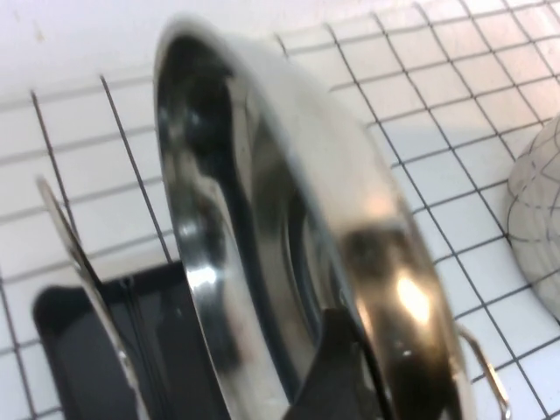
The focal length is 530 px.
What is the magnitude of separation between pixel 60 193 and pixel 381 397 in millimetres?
326

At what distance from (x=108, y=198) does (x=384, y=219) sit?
0.306 meters

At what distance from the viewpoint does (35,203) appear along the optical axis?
14.21 inches

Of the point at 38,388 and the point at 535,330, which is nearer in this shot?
the point at 38,388

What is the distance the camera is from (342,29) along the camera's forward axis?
1.614ft

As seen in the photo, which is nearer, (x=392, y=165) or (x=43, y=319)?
(x=43, y=319)

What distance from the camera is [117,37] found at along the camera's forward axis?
373 mm

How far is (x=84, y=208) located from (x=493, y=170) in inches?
12.93

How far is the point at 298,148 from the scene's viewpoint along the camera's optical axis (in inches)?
4.22

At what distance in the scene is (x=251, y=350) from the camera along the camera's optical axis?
0.260 m

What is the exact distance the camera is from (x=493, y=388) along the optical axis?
35.8cm

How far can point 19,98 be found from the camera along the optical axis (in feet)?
1.254

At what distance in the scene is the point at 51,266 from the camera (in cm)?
34.3

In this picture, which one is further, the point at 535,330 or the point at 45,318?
the point at 535,330

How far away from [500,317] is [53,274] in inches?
12.16

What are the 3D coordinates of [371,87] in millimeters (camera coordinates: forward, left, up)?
(469, -84, 115)

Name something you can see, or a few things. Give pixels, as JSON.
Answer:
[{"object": "lid", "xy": [297, 262]}]

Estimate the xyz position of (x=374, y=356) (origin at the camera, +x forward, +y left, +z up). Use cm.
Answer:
(9.3, -1.7, -2.4)
